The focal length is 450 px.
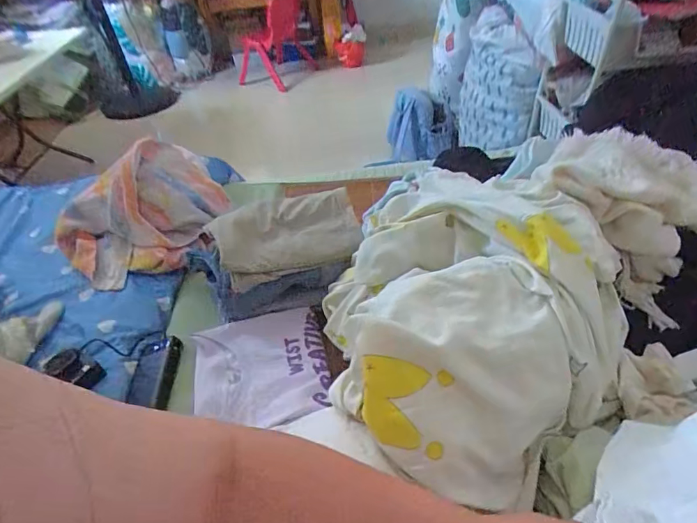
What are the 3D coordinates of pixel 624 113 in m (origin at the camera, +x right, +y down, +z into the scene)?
(0.777, -0.416, 1.224)

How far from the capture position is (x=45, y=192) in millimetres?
1177

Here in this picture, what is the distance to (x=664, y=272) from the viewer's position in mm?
650

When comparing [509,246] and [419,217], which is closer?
[509,246]

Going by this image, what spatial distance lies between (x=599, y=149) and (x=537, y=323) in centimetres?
44.2

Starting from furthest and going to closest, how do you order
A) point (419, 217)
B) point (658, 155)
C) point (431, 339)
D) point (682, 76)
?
point (682, 76) > point (658, 155) > point (419, 217) > point (431, 339)

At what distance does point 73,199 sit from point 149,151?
237 millimetres

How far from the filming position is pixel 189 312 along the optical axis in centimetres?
86.4

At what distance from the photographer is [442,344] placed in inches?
17.18

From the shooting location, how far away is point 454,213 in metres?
0.597

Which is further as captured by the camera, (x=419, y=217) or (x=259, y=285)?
(x=259, y=285)

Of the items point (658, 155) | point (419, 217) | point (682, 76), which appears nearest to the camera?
point (419, 217)

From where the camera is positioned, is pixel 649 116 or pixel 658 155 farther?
pixel 649 116

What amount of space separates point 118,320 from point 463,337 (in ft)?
2.281

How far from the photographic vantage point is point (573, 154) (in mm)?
771

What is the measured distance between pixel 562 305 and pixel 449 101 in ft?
6.910

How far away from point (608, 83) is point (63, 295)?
1.415 metres

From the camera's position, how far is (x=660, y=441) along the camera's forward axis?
403 mm

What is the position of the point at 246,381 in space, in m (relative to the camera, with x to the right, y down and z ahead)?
(-0.164, 0.194, 0.732)

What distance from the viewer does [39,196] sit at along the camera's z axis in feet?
3.875

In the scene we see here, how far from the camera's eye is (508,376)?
44.3 centimetres

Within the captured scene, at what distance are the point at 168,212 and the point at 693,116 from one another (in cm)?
135.6

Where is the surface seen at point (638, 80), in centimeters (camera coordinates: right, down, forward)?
(77.4, -48.1, 115.9)
